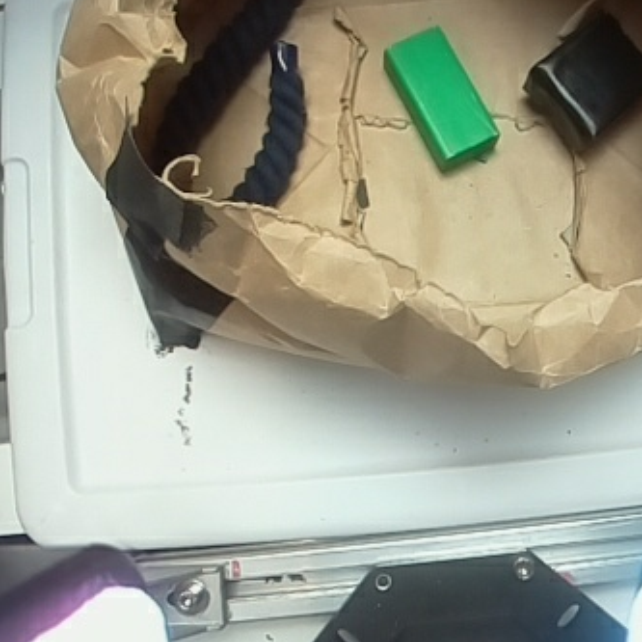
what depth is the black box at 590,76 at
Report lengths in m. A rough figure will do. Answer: 0.28 m
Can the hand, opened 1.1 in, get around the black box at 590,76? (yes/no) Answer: no
